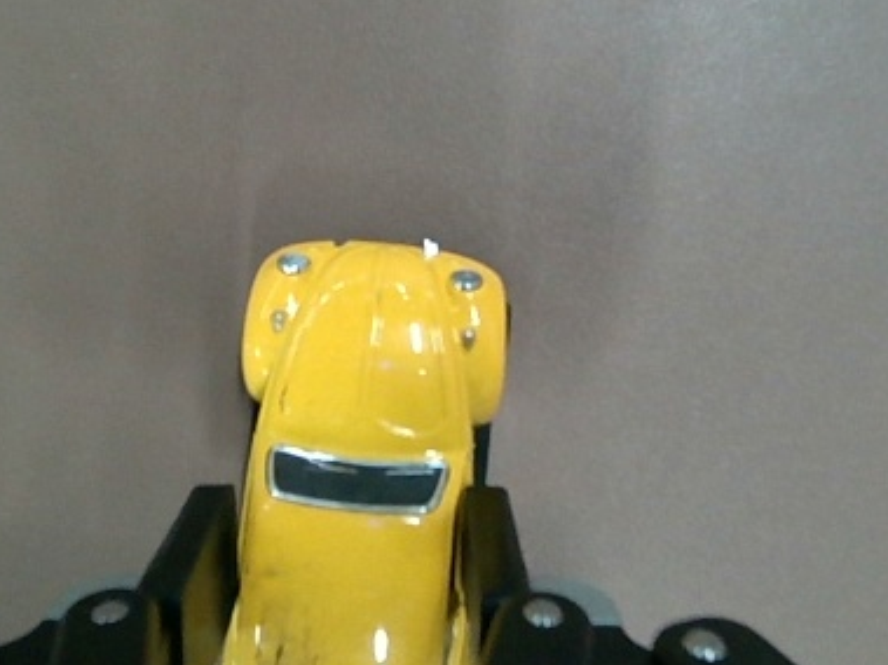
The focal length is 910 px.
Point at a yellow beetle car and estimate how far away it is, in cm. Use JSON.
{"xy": [371, 336], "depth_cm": 14.6}
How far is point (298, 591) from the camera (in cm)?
13.8
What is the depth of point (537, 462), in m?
0.17
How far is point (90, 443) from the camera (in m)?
0.17
